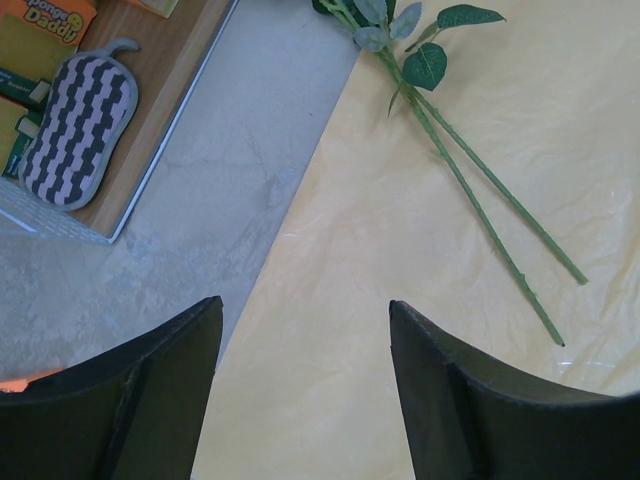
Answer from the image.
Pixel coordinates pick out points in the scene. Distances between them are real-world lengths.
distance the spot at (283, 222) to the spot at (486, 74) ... 217mm
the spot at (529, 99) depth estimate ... 325mm
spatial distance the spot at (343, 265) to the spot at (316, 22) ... 230mm
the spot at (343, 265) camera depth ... 338mm
